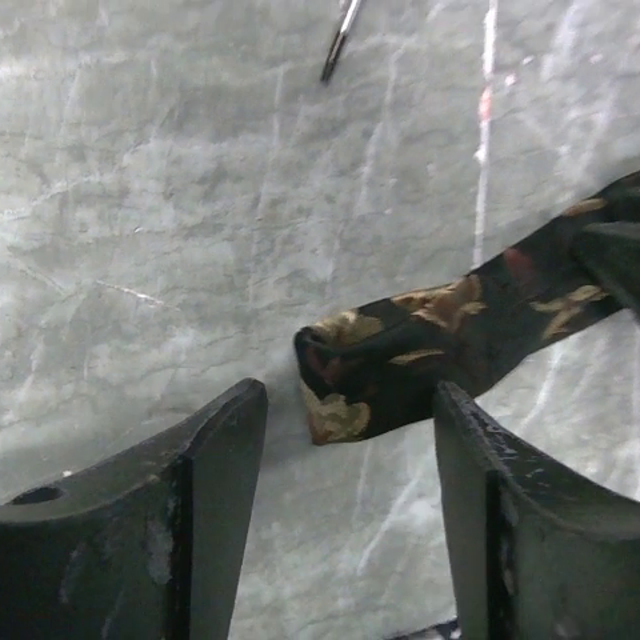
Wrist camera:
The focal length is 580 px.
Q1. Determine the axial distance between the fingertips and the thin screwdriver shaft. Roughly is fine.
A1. 0.08 m

